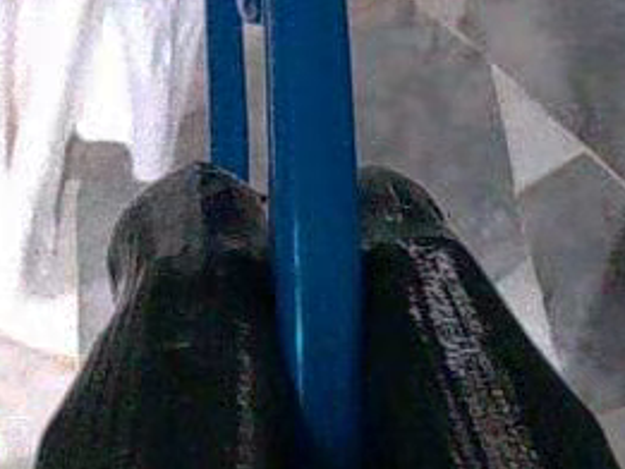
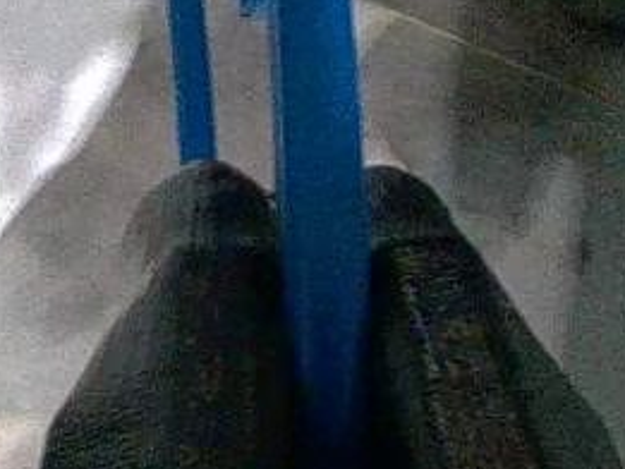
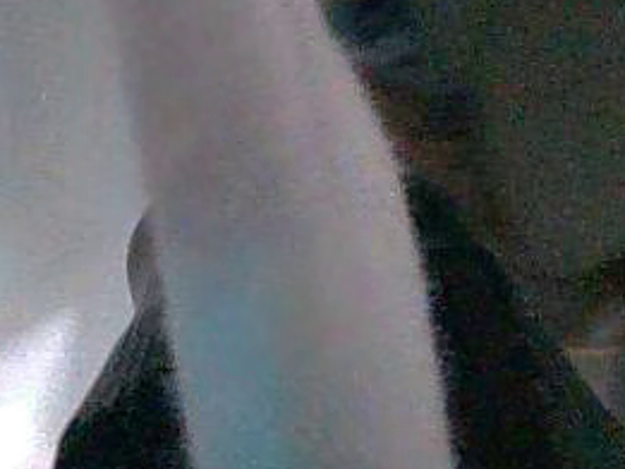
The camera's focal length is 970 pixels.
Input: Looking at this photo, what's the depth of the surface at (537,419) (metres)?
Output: 0.065 m
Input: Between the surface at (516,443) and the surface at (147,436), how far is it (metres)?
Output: 0.024 m
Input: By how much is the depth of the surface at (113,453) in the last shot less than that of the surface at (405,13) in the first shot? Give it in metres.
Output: 0.860 m
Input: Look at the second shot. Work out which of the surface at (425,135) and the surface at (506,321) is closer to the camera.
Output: The surface at (506,321)
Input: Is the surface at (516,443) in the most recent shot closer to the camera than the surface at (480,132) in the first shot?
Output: Yes
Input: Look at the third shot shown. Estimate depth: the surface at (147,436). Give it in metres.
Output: 0.064 m
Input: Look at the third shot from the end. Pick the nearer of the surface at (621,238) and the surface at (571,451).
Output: The surface at (571,451)
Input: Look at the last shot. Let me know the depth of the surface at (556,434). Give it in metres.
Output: 0.065 m
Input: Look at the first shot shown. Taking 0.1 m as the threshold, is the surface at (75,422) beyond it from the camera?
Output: No
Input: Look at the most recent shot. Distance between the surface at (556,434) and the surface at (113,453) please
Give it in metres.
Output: 0.029 m
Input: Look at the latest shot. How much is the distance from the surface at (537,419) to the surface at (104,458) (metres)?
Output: 0.028 m
